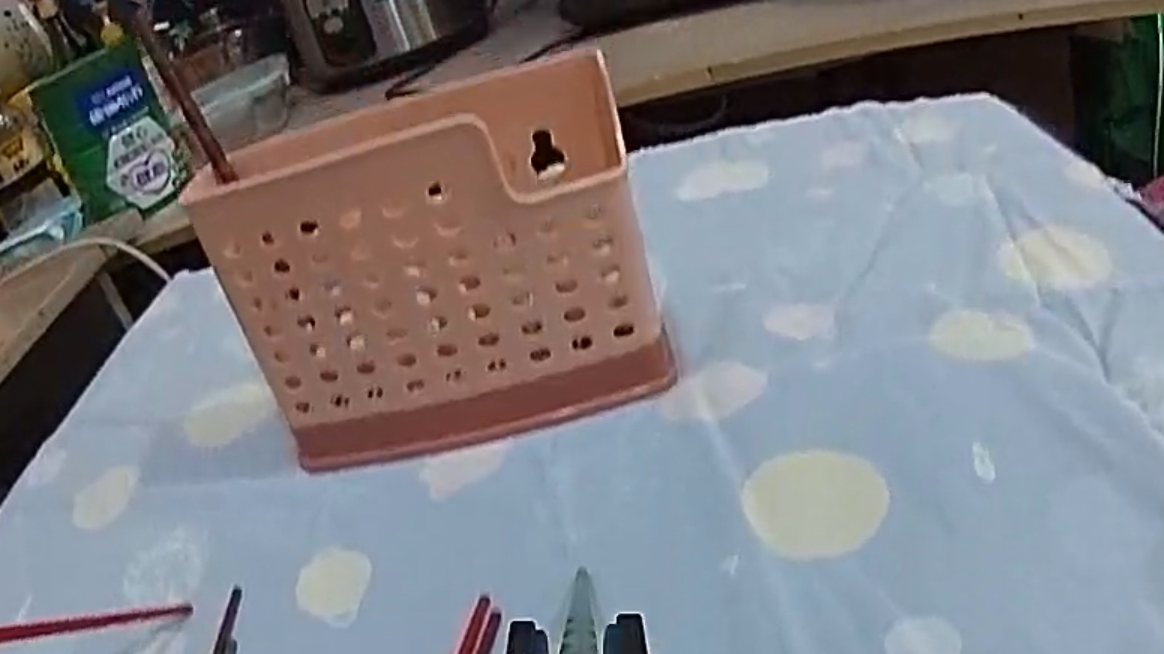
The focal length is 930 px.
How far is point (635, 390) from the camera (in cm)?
41.4
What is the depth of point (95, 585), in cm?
40.9
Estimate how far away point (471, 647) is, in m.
0.322
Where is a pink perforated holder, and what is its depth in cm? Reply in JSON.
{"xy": [435, 270], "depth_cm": 37.7}
